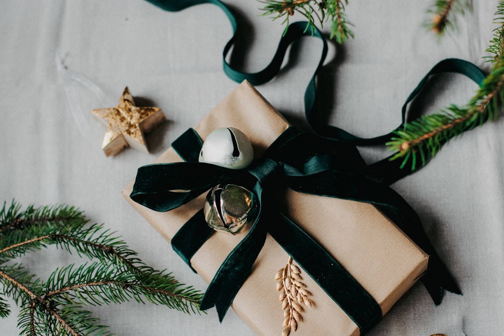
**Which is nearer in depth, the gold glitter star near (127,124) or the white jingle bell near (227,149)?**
The white jingle bell

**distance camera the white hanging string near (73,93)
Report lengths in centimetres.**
51.8 centimetres

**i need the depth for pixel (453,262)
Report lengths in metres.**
0.457 metres

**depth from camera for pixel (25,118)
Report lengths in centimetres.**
51.6 centimetres

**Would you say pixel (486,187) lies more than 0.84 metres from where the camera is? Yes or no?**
No

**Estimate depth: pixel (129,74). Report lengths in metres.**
0.516 metres

